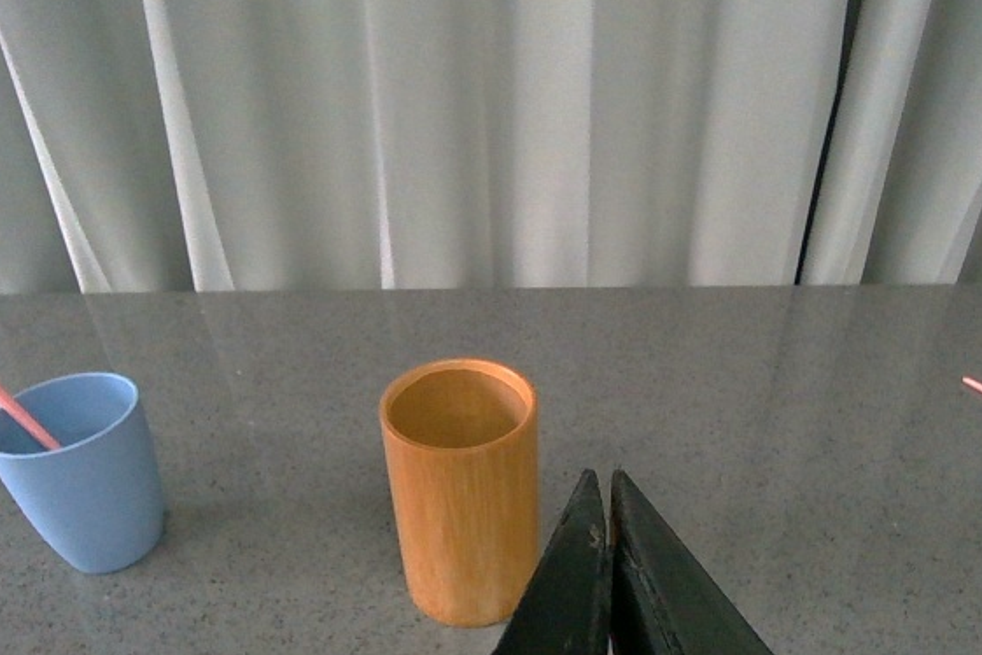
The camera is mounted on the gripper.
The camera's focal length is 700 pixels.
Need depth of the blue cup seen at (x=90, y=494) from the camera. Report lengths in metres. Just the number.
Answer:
0.374
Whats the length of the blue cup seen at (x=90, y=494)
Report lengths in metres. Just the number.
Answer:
0.117
